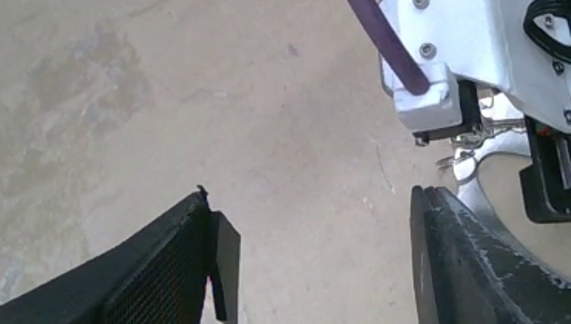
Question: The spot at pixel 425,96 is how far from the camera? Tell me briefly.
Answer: The spot at pixel 425,96 lies at roughly 8.5 inches from the camera.

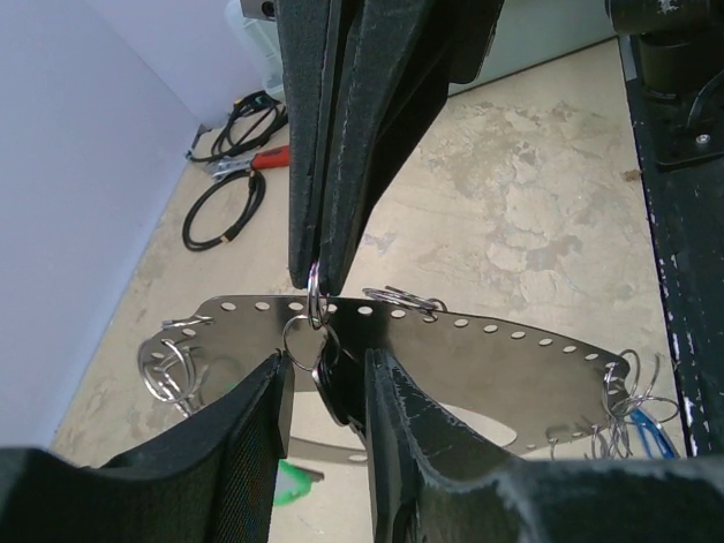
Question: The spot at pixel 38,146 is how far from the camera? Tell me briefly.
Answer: The spot at pixel 38,146 lies at roughly 28.1 inches from the camera.

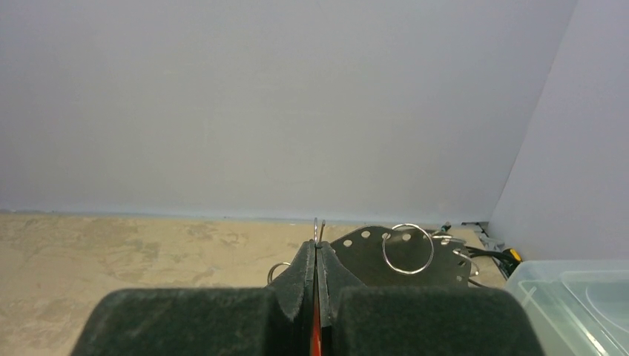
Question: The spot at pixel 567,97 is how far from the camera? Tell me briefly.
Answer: The spot at pixel 567,97 lies at roughly 21.6 inches from the camera.

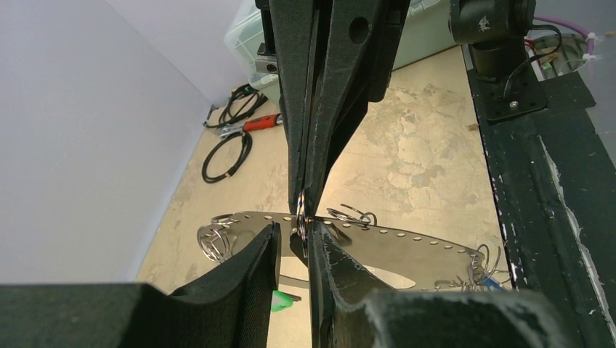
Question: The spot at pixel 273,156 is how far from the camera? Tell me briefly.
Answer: The spot at pixel 273,156 lies at roughly 26.1 inches from the camera.

